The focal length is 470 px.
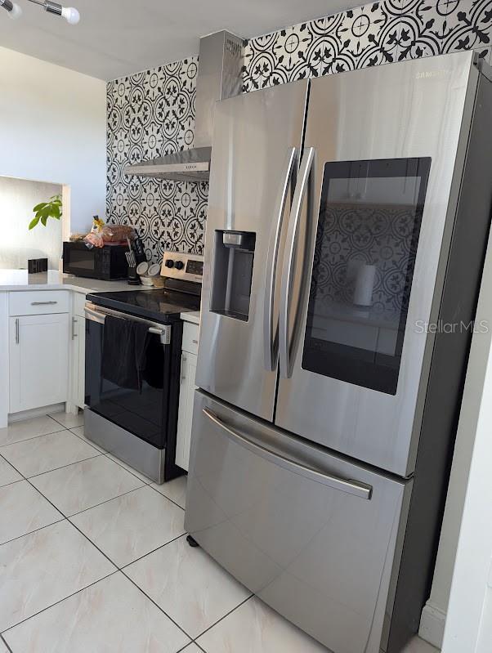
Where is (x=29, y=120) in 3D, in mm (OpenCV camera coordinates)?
(-1493, -1423, 3232)

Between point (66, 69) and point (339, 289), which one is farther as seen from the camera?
point (66, 69)

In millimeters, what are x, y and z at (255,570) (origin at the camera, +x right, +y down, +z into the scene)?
(34, 883, 1691)

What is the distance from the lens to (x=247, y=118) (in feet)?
5.14

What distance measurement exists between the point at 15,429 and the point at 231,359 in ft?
6.28

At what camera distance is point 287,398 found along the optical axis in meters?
1.52

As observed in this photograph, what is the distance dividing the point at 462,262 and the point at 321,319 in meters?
0.42

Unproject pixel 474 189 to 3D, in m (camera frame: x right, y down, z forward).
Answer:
(0.62, -0.37, 1.26)

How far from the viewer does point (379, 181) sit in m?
1.28

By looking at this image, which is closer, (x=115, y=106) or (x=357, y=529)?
(x=357, y=529)

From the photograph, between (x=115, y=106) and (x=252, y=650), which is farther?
(x=115, y=106)

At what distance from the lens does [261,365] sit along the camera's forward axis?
1.59 metres

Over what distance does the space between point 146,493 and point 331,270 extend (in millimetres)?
1567

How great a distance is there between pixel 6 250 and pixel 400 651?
4023 mm

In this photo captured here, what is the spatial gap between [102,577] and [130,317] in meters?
1.18

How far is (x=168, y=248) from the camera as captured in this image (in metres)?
3.24

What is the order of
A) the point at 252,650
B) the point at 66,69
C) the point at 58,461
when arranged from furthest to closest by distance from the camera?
the point at 66,69 → the point at 58,461 → the point at 252,650

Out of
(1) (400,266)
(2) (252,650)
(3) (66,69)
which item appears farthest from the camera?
(3) (66,69)

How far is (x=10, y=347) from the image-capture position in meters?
2.82

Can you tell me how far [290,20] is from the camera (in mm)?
2375

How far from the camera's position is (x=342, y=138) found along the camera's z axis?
4.34 feet

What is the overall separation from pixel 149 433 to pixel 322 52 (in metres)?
2.11

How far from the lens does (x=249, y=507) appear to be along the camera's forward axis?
1680 millimetres
